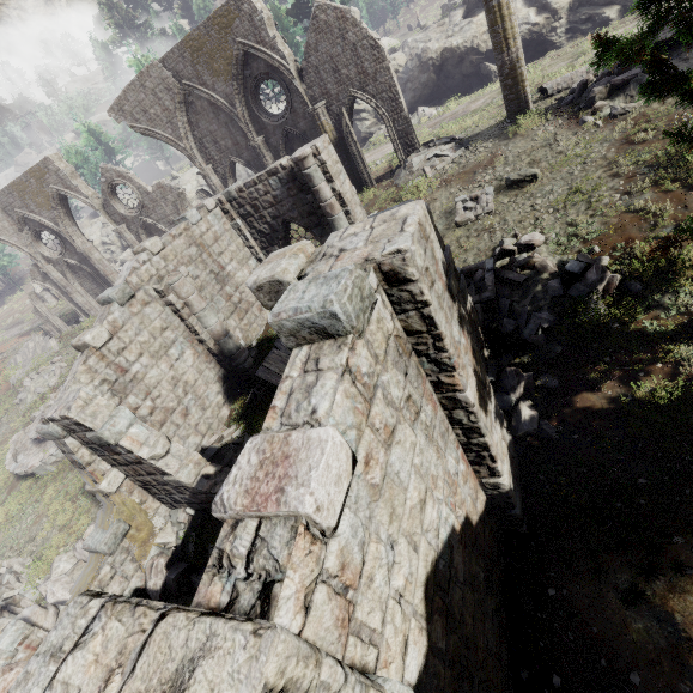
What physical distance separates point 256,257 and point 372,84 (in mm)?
9322

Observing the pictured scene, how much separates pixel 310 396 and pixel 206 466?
8757mm

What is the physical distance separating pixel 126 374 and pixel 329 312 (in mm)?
10160

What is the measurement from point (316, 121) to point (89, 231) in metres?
39.8

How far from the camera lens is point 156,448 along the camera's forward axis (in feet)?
31.5

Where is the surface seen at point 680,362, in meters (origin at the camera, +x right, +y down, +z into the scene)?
(6.34, 0.29, 7.07)

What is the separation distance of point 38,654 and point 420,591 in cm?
274

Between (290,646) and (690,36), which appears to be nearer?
(290,646)

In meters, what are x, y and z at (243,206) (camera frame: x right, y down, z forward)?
(-4.13, -5.65, 15.49)

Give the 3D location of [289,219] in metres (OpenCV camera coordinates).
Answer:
(-2.28, -5.10, 15.36)

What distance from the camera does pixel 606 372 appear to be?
7699 mm

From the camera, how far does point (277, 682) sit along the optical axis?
1.36 meters

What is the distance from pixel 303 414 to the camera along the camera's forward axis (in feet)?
9.20

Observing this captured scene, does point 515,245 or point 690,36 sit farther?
point 515,245

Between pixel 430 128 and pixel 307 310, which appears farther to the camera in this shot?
pixel 430 128

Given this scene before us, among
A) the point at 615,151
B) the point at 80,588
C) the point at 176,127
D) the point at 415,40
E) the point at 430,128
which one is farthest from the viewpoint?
the point at 415,40

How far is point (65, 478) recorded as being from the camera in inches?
683

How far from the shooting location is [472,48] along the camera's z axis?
966 inches

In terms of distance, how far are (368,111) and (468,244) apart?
23.4m

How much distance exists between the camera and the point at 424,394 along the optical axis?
4453 millimetres

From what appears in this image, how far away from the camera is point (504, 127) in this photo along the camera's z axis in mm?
16040

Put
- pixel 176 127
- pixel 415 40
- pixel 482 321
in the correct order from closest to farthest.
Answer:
1. pixel 482 321
2. pixel 176 127
3. pixel 415 40

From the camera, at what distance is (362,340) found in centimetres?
329
